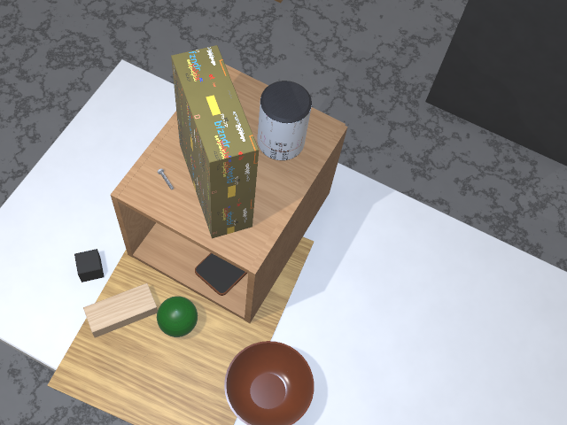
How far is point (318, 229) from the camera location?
1.30 m

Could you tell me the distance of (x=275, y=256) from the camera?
1098 millimetres

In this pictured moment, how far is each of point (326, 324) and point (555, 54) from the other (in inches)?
46.51

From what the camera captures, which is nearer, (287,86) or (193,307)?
(287,86)

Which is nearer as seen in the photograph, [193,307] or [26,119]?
[193,307]

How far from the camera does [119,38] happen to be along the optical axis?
239.7 centimetres

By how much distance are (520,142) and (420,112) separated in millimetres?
336

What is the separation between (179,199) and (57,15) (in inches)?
64.25

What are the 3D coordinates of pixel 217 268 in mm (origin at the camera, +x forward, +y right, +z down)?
(1225, -113, 97)

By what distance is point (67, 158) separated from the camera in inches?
52.24

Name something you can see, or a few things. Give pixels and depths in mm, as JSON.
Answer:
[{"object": "box", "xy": [215, 140], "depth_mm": 857}, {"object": "block", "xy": [120, 310], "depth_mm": 1168}, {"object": "can", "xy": [283, 119], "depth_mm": 1004}]

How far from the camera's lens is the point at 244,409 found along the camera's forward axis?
3.691ft

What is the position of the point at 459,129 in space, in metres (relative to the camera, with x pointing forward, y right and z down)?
(2.332, 0.574, -0.271)

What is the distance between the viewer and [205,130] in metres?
0.86

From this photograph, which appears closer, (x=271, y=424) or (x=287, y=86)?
(x=287, y=86)

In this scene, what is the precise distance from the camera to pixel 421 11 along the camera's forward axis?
2555 millimetres

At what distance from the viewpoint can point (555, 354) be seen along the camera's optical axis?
122.4 cm

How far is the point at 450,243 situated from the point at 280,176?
39.6 centimetres
